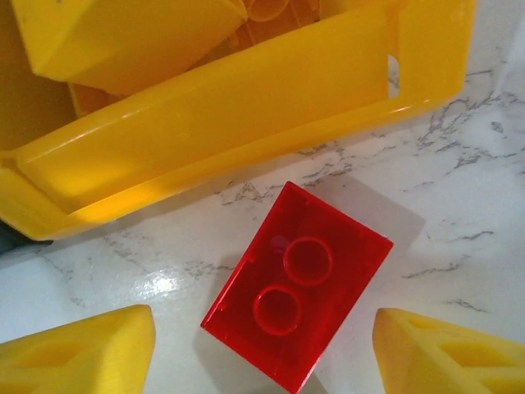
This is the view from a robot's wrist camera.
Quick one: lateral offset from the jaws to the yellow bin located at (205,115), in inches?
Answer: 0.6 in left to line up with the yellow bin located at (205,115).
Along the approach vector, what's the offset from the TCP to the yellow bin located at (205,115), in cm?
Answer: Estimated 0.7 cm.
